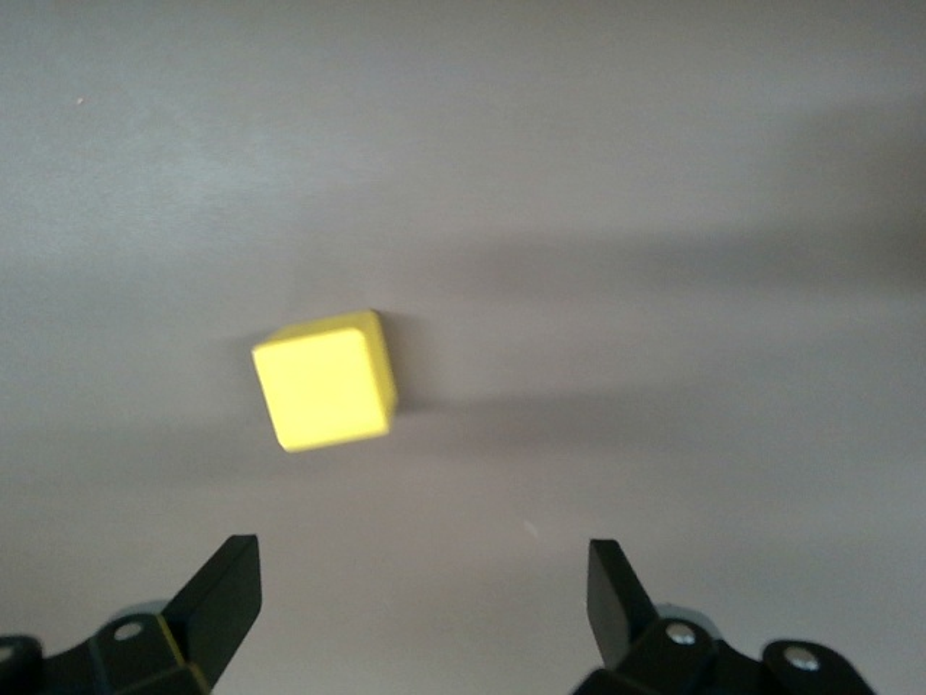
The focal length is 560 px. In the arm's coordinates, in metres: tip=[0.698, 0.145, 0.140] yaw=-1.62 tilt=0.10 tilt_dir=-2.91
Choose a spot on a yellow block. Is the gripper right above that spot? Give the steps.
Yellow block: pixel (323, 369)
Going straight down, the gripper lands at: (436, 405)
Offset right in the picture ≈ -0.047 m
Offset up in the picture ≈ 0.035 m
Picture right, in the arm's axes = (cos(yaw), sin(yaw)) = (cos(-1.62), sin(-1.62)) = (-0.049, -0.999)
Picture up, in the arm's axes = (-sin(yaw), cos(yaw)) = (0.999, -0.049)
Move = offset right · picture right + offset up · picture up = -0.047 · (-0.049, -0.999) + 0.035 · (0.999, -0.049) = (0.037, 0.045) m
Target = tip + move = (0.698, 0.145) + (0.037, 0.045) = (0.735, 0.190) m
Distance to move = √(0.037² + 0.045²) = 0.058 m
Lined up (within 0.02 m)? 0.058 ≥ 0.02, so no
